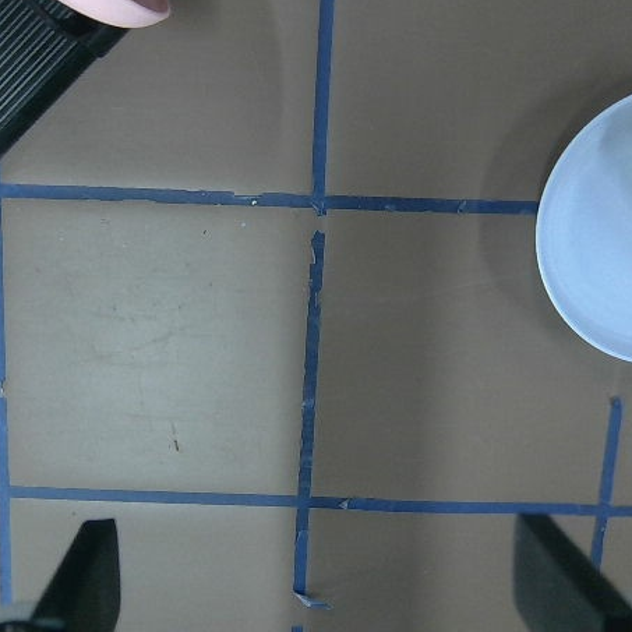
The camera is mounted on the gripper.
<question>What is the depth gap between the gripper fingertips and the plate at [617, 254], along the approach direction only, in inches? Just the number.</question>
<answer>12.9</answer>
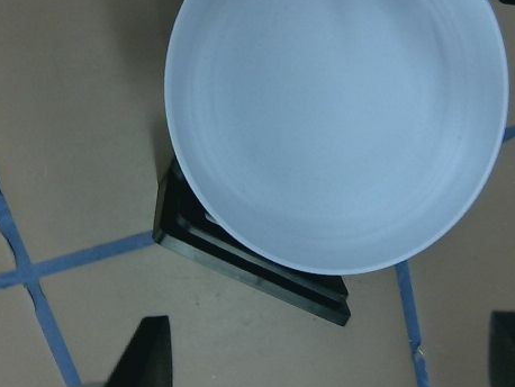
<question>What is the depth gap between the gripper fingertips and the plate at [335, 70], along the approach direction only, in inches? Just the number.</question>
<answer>6.6</answer>
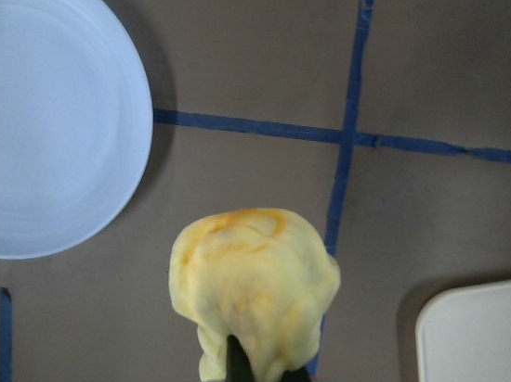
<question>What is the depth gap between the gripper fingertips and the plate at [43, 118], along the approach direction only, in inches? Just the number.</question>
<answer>6.2</answer>
